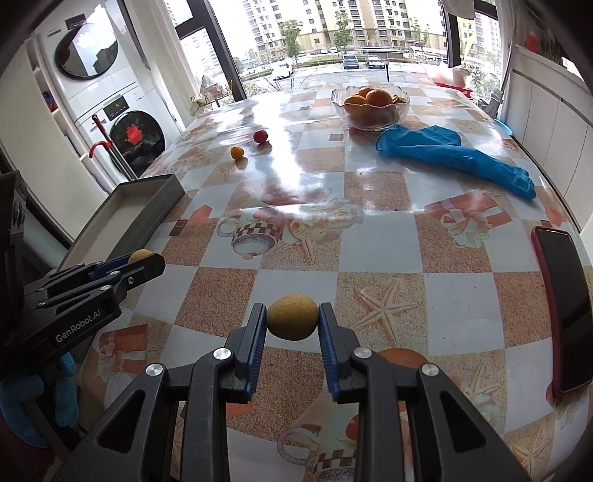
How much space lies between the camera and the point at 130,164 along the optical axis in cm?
109.5

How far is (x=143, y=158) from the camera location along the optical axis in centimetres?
119.6

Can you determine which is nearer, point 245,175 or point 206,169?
point 245,175

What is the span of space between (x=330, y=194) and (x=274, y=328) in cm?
15.5

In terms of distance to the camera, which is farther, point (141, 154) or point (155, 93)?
point (155, 93)

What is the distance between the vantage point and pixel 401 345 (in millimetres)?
124

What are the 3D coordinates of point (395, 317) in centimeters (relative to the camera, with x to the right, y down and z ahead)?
(7.0, 4.3, 13.7)

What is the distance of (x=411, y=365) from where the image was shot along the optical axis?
11.4cm

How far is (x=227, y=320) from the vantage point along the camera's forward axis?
0.547ft

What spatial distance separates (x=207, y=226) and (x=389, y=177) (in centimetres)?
20.5

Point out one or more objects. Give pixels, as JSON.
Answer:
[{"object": "red case", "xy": [563, 308]}]

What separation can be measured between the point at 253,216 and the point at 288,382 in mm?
161

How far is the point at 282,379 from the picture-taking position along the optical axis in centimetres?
13.0

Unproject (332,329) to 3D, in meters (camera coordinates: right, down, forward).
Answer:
(0.018, 0.033, 0.094)

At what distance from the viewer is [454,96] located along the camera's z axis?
1.088 feet

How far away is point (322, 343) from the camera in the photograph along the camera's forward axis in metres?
0.099

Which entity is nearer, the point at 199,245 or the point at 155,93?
the point at 199,245

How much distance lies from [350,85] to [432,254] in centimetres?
52.5
